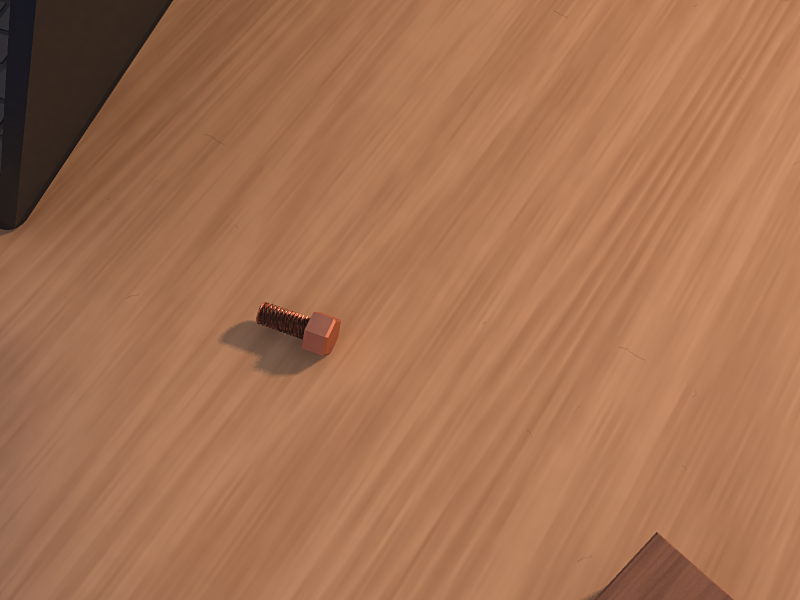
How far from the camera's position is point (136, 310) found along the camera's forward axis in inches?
17.13

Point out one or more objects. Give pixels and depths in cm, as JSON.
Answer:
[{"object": "bolt", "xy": [302, 327], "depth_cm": 41.7}]

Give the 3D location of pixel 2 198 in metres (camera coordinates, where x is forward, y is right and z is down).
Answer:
(0.427, -0.164, -0.042)

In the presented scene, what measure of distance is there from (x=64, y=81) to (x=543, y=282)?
0.684 ft

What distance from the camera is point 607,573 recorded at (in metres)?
0.377

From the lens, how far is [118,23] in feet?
1.417

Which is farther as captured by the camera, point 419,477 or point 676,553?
point 419,477

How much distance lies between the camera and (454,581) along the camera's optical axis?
0.376 m

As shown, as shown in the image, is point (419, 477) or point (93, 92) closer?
point (419, 477)

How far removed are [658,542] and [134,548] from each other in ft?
0.622

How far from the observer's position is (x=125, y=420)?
1.345 feet

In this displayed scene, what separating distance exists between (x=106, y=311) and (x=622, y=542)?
9.02 inches

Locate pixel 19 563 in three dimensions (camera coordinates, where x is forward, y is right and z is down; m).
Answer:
(0.382, -0.141, 0.097)

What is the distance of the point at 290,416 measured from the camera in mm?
410

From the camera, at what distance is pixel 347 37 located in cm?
51.2

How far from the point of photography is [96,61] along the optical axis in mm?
430

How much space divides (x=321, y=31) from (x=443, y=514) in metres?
0.255

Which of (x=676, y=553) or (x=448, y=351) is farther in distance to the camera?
(x=448, y=351)
